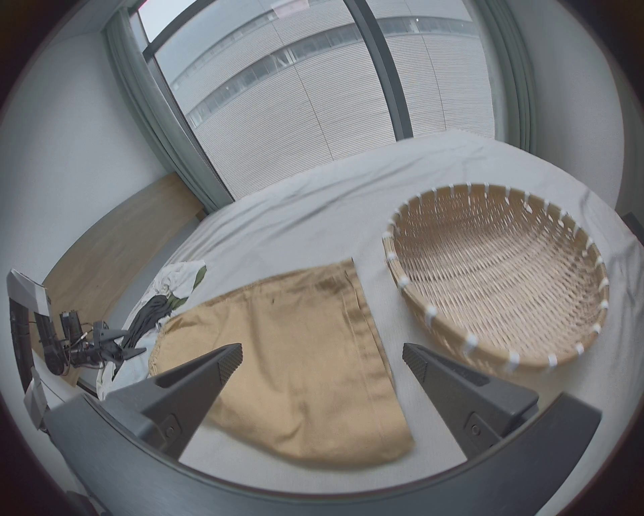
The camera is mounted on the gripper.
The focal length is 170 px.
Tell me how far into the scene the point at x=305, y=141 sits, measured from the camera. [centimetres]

103.1

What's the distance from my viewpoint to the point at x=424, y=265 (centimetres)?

22.6

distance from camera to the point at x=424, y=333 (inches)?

6.5

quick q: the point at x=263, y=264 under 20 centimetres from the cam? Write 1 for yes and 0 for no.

0

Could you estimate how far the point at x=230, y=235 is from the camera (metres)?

0.654

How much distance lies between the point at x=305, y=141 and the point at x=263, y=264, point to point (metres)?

1.016

